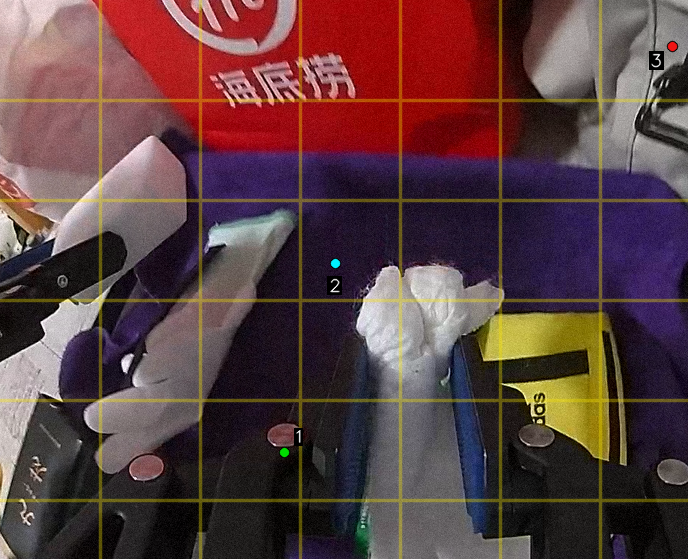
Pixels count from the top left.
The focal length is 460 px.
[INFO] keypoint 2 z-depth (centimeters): 26.6
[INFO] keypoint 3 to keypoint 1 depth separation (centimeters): 5.6
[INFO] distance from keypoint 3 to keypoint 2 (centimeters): 21.0
